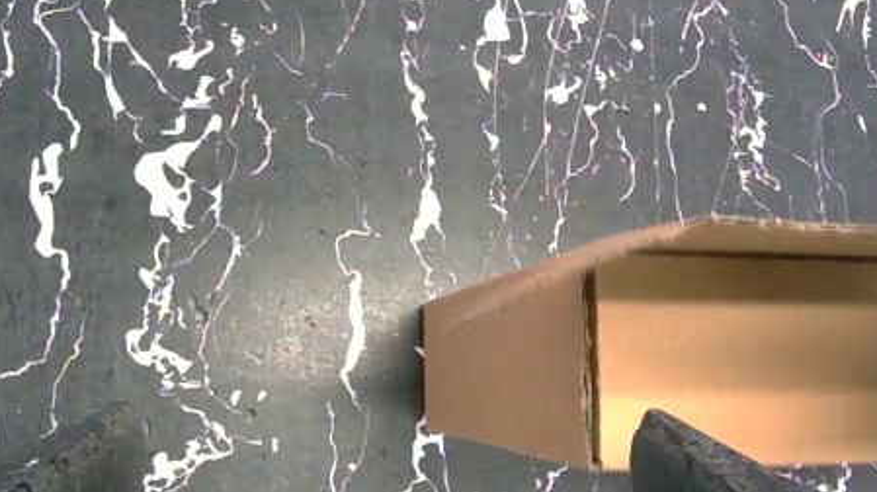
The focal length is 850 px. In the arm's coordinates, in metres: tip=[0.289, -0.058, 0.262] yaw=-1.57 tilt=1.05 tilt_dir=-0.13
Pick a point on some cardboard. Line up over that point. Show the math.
Cardboard: at (813, 334)
Going straight down, the gripper lands at: (271, 431)
Error right in the image ≈ 0.139 m
Error up in the image ≈ 0.025 m
Image right, in the arm's axes = (cos(yaw), sin(yaw)) = (cos(-1.57), sin(-1.57)) = (0.001, -1.000)
Image up, in the arm's axes = (-sin(yaw), cos(yaw)) = (1.000, 0.001)
Move = error right × image right + error up × image up = 0.139 × (0.001, -1.000) + 0.025 × (1.000, 0.001) = (0.025, -0.139) m
Target = tip + move = (0.289, -0.058) + (0.025, -0.139) = (0.314, -0.197) m
Distance to move = √(0.025² + (-0.139)²) = 0.141 m
Already lined up (within 0.02 m)? 0.141 ≥ 0.02, so no
